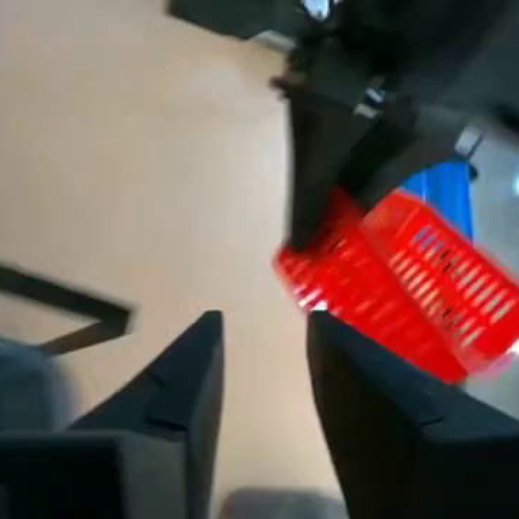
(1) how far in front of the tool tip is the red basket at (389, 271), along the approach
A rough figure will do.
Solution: 3 in forward.
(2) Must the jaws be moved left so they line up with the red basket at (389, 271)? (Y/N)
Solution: N.
